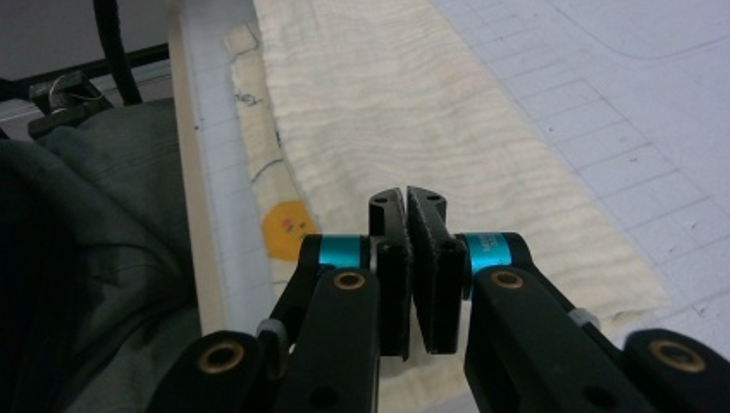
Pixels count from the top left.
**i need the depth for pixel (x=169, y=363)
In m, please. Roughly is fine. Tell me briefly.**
Approximately 0.26 m.

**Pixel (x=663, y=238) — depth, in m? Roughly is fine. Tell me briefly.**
0.17 m, roughly.

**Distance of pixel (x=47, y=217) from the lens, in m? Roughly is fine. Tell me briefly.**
0.27 m.

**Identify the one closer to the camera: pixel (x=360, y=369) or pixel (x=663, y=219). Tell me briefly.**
The nearer one is pixel (x=360, y=369).

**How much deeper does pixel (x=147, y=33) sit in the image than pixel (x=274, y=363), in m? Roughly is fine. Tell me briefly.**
I'd say 1.31 m.

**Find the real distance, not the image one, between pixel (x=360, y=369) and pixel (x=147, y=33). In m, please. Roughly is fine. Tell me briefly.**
1.69 m

